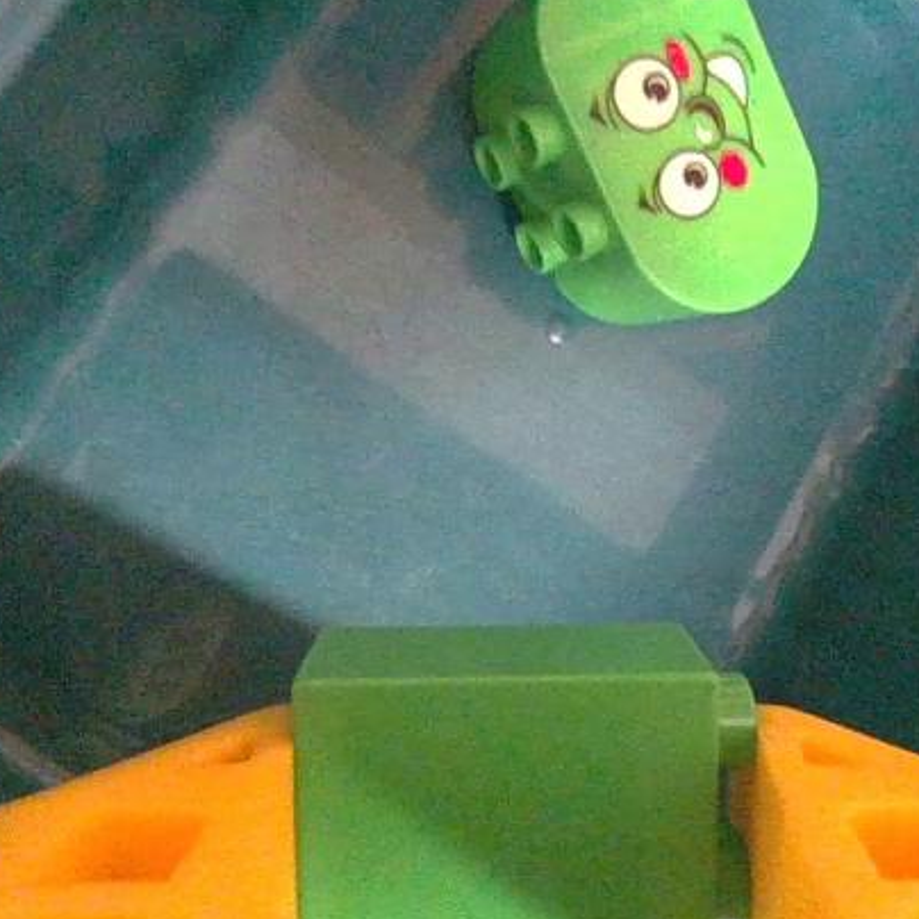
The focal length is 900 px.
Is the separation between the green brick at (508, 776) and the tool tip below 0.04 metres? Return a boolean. true
